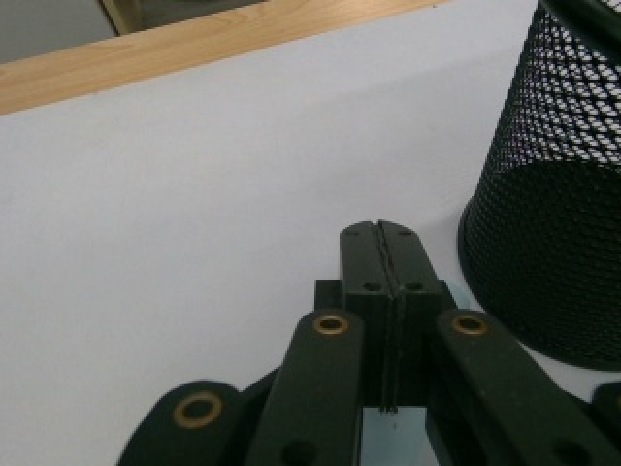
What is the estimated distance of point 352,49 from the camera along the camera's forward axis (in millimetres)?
228

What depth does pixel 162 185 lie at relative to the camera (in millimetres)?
184

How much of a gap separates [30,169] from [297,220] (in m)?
0.131

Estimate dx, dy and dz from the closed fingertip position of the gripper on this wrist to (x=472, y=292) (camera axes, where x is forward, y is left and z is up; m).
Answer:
(0.024, -0.037, -0.013)

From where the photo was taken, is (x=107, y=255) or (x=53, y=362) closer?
(x=53, y=362)

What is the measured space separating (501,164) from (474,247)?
34 mm

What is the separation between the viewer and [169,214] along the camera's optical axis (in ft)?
0.570

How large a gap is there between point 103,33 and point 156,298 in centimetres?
122.7

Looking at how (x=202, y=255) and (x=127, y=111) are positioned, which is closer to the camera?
(x=202, y=255)

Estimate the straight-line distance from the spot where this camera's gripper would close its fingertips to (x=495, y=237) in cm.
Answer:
4.0

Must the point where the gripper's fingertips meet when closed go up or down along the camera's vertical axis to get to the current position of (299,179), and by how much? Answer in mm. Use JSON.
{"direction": "up", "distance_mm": 29}

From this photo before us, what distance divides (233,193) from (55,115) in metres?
0.117

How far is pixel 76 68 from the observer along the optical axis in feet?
0.916

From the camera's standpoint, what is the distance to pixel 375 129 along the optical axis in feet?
0.625

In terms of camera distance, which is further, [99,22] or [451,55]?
[99,22]

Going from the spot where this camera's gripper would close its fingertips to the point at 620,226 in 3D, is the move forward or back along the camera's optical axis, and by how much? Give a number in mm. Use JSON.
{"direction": "back", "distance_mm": 28}

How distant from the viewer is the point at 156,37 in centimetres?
29.1

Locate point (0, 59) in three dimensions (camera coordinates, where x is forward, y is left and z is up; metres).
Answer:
(1.090, 0.781, 0.440)

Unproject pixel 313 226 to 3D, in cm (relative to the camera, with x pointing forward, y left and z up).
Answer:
(16.3, -0.1, 0.3)

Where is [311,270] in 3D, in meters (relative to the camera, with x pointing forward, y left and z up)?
(0.151, -0.001, -0.014)

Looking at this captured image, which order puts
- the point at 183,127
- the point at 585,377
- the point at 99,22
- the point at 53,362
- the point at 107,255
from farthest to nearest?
the point at 99,22
the point at 183,127
the point at 107,255
the point at 53,362
the point at 585,377

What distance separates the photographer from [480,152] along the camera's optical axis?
0.576 ft

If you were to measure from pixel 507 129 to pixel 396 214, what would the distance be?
6.3 centimetres

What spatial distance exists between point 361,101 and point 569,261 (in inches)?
5.14

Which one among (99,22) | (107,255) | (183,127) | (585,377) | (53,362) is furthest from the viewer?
(99,22)

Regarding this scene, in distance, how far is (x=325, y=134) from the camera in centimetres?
19.2

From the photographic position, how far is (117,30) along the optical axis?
114.2 centimetres
